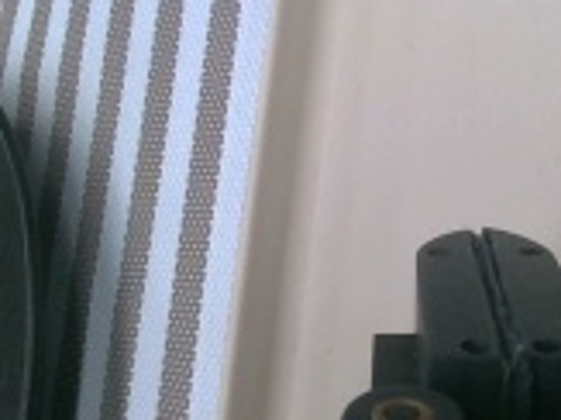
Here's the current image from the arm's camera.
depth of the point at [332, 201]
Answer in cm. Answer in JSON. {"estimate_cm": 15.5}
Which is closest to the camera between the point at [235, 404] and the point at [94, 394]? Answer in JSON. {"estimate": "point at [235, 404]"}
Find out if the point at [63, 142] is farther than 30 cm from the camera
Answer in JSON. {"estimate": false}
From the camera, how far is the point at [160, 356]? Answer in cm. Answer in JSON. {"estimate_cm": 18.6}
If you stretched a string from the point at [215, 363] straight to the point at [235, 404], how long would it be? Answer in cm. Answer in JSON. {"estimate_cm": 2.3}
